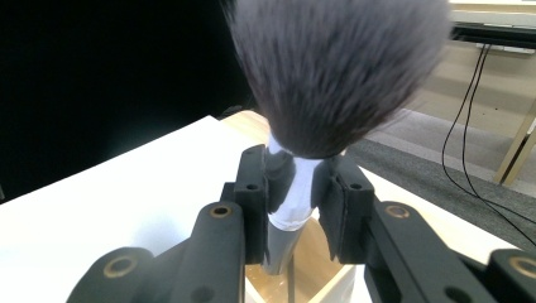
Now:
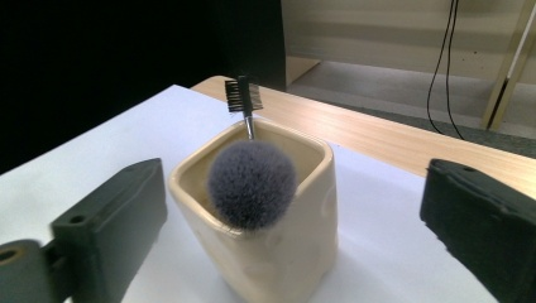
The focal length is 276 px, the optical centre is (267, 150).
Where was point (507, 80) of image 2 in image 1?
[527, 136]
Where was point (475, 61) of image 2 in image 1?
[496, 117]
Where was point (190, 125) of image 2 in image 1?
[221, 163]
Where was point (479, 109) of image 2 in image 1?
[495, 162]
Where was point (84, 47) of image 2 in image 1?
[128, 61]
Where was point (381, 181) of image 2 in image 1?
hidden
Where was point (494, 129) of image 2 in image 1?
[507, 185]
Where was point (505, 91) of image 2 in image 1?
[523, 148]
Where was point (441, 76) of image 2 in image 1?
[460, 126]
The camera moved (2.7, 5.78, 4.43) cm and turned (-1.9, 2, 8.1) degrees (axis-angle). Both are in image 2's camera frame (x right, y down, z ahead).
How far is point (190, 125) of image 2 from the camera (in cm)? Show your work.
In image 1: (221, 163)
Lens distortion: small
Without the rotation = (221, 163) rotated by (1.9, -2, -8.1) degrees = (213, 161)
Parallax in y = 161 - 125 = 36 px
Pixels from centre = 161 - 150 = 11 px
Depth = (focal length × move down - pixels from centre × move ahead) / parallax = (276 × 5.78 - 11 × 4.43) / 36 = (1595.28 - 48.73) / 36 = 1546.55 / 36 = 43.0 cm
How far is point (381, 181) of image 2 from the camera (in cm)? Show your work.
In image 1: hidden, so can't triangulate
Estimated depth ≈ 27.1 cm
